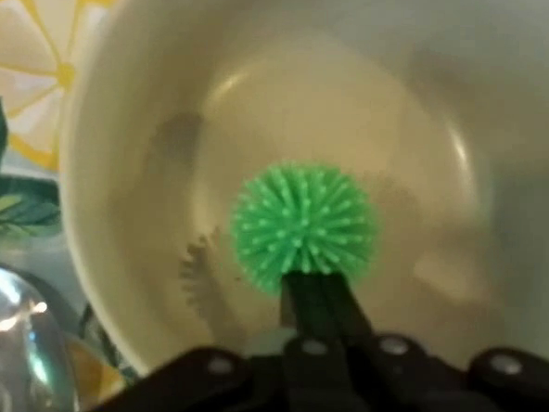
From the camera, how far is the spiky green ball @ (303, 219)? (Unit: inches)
6.9 inches
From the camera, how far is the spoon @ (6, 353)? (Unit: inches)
7.9 inches
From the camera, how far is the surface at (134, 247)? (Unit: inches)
7.4 inches
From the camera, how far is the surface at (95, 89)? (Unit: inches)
6.7 inches
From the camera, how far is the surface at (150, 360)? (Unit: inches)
6.4 inches
